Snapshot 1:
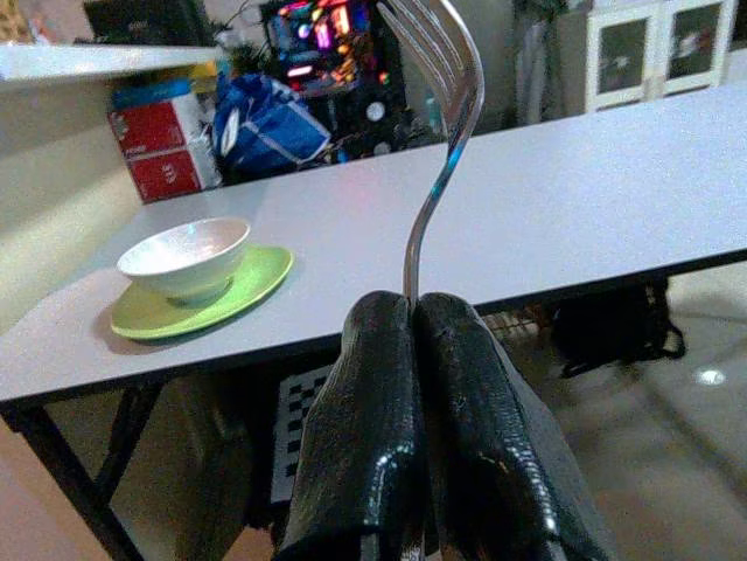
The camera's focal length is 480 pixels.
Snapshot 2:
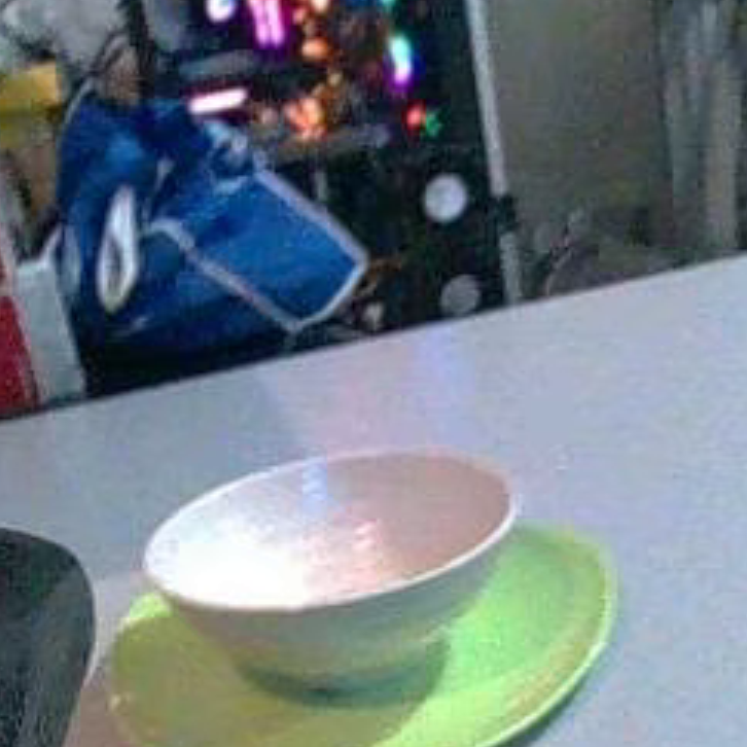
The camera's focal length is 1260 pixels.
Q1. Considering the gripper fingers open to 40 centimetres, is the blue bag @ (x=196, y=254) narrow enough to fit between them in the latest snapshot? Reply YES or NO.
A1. YES

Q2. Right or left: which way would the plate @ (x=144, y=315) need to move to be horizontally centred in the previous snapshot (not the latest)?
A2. right

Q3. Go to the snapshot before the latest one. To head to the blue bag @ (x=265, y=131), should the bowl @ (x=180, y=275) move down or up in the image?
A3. up

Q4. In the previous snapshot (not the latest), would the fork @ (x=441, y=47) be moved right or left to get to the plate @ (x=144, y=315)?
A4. left

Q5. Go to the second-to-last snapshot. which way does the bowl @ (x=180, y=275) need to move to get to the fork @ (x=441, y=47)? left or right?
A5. right

